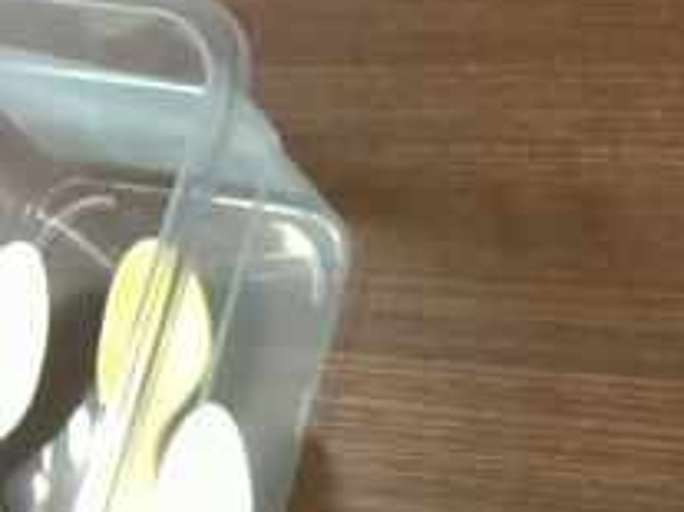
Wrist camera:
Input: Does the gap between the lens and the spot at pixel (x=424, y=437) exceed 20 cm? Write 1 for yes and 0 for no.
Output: 1
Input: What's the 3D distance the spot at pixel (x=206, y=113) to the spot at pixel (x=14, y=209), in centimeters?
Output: 15 cm
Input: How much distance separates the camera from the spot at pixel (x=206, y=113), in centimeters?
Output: 24 cm
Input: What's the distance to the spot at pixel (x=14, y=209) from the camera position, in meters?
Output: 0.37 m
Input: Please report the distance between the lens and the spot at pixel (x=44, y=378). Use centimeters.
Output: 33 cm
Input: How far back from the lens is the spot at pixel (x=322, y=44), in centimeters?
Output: 35 cm
